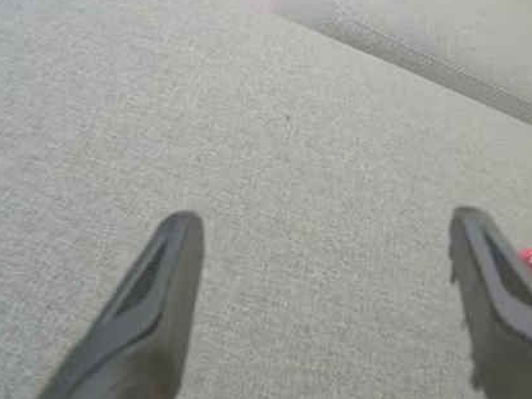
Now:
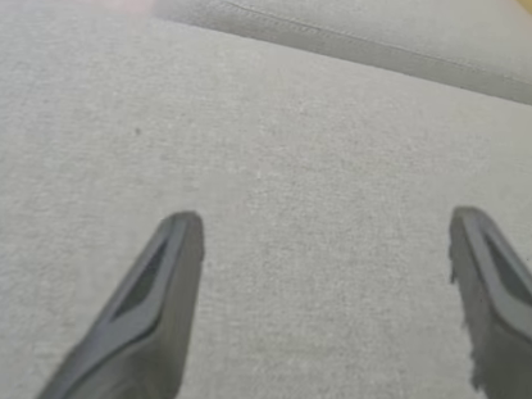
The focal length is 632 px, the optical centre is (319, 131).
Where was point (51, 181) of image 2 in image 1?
[217, 143]
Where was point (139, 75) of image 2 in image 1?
[287, 70]
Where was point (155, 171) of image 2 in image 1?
[299, 153]
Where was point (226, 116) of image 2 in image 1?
[358, 120]
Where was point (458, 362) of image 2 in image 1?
out of view
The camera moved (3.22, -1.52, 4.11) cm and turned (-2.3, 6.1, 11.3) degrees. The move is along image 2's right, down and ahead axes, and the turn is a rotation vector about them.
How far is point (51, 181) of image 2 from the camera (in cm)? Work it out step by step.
Match in image 1: (217, 143)
Lens distortion: small
With the camera's turn undone = (217, 143) rotated by (2.3, -6.1, -11.3) degrees = (149, 145)
Disparity in x = 149 − 51 = 98 px
Pixels from centre = 149 − 319 = -170 px
Depth = (focal length × move right − pixels from centre × move ahead) ÷ disparity = (632 × 3.22 − (-170) × 4.11) ÷ 98 = (2035.04 − (-698.7)) ÷ 98 = 2733.74 ÷ 98 = 27.9 cm
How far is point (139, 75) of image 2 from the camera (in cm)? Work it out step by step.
Match in image 1: (287, 70)
Lens distortion: small
With the camera's turn undone = (287, 70) rotated by (2.3, -6.1, -11.3) degrees = (205, 58)
Disparity in x = 205 − 139 = 66 px
Pixels from centre = 205 − 319 = -114 px
Depth = (focal length × move right − pixels from centre × move ahead) ÷ disparity = (632 × 3.22 − (-114) × 4.11) ÷ 66 = (2035.04 − (-468.54)) ÷ 66 = 2503.58 ÷ 66 = 37.9 cm
